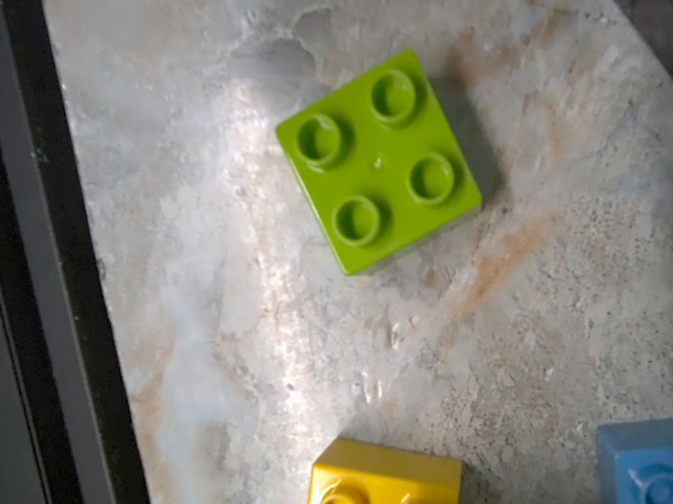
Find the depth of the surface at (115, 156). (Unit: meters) 0.143 m
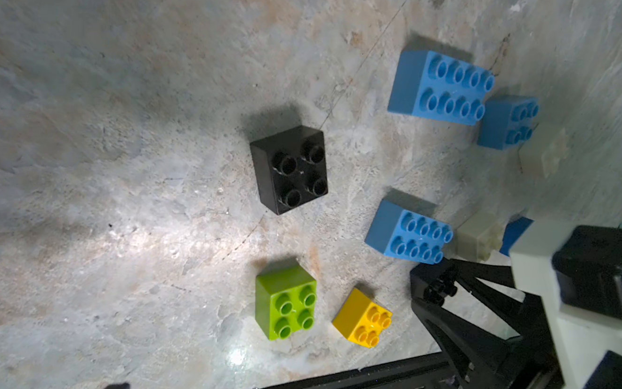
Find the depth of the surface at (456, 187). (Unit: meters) 0.277 m
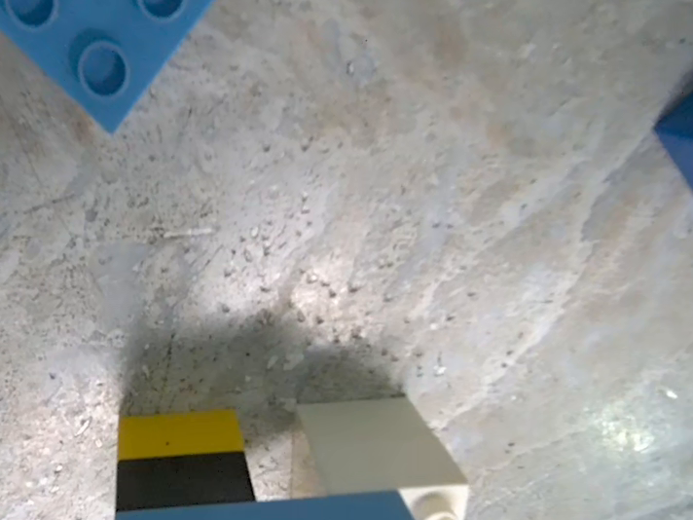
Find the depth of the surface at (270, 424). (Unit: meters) 0.175 m
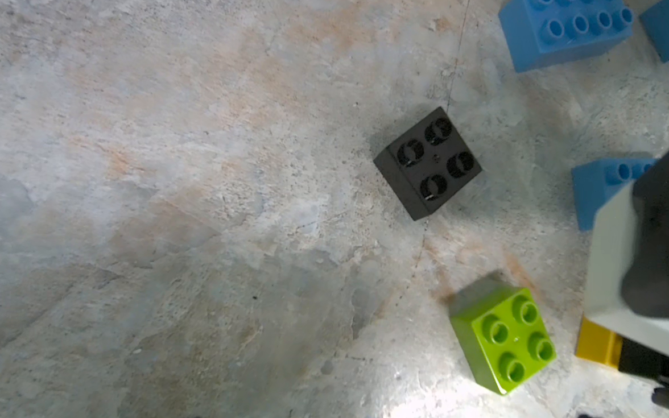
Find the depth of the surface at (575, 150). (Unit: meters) 0.190 m
